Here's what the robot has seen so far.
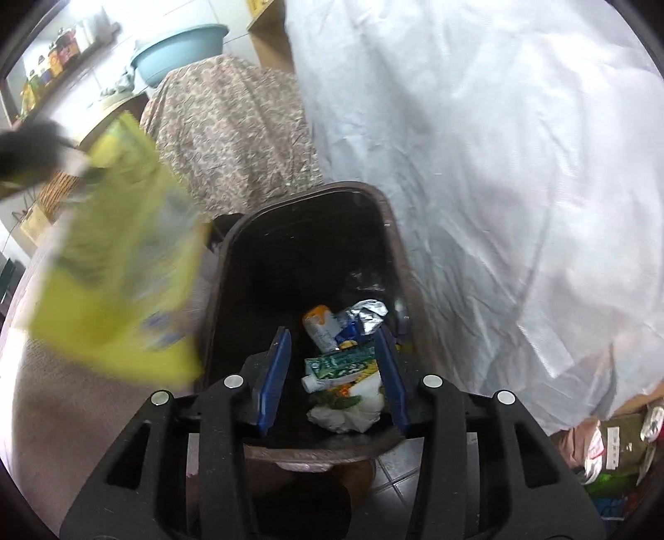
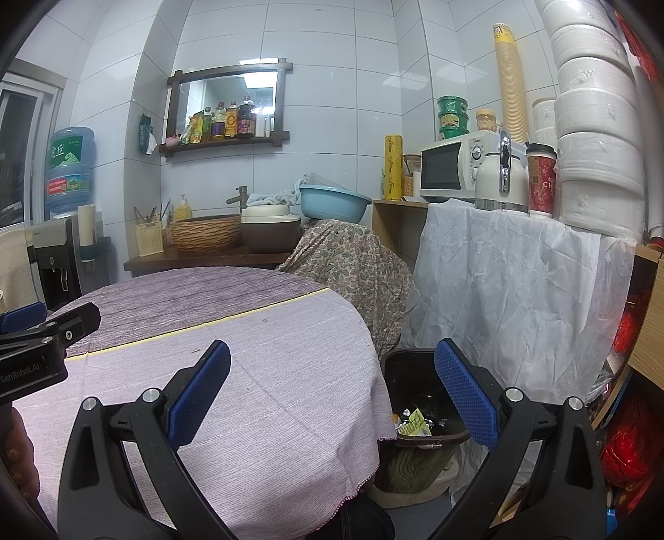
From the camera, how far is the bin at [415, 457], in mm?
377 mm
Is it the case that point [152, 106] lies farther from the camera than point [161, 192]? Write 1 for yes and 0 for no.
0
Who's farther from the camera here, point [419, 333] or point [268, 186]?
Point [268, 186]
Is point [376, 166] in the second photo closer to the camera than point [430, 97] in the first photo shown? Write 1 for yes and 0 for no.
0
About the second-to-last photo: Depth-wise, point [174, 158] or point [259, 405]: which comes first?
Point [259, 405]
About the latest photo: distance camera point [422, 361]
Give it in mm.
620 mm
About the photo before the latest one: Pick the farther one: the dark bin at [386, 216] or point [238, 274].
Point [238, 274]
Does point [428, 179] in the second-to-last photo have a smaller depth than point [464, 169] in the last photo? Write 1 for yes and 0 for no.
1
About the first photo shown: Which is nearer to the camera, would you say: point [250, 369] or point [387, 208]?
Point [250, 369]
